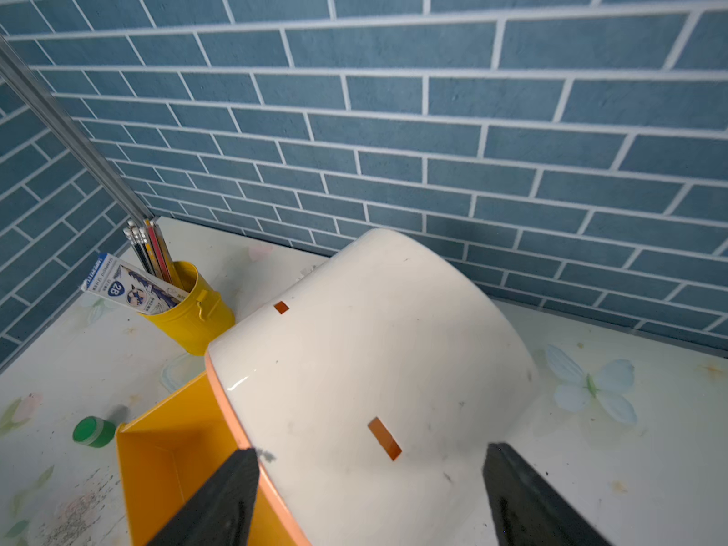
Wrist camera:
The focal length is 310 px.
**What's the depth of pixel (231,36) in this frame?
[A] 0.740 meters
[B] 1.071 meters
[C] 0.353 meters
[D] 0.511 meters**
C

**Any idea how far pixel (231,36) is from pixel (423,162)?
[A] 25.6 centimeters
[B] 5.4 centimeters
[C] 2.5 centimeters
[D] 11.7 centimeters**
A

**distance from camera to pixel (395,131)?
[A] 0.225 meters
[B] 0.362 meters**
B

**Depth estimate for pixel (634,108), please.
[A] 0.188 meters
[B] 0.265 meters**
B

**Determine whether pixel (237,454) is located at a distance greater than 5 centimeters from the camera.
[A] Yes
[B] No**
A

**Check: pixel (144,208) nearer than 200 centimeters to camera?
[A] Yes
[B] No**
A

